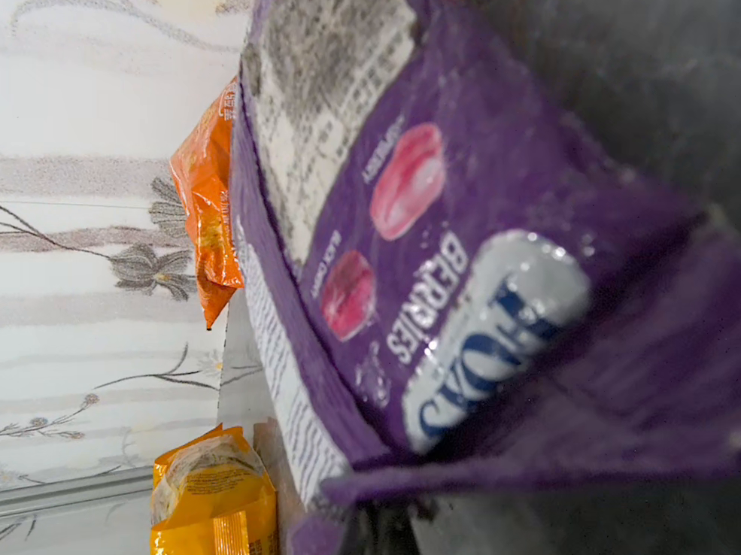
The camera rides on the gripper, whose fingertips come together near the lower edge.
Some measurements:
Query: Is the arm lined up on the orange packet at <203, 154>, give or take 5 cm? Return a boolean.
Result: False
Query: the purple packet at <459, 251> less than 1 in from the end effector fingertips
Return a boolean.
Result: False
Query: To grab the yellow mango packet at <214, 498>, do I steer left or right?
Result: left
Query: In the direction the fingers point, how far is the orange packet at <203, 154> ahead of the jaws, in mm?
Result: 246
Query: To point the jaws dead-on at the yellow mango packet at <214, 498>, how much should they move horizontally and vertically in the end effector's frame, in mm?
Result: 90 left, 164 down
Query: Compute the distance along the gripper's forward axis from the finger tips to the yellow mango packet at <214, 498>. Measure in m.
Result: 0.136
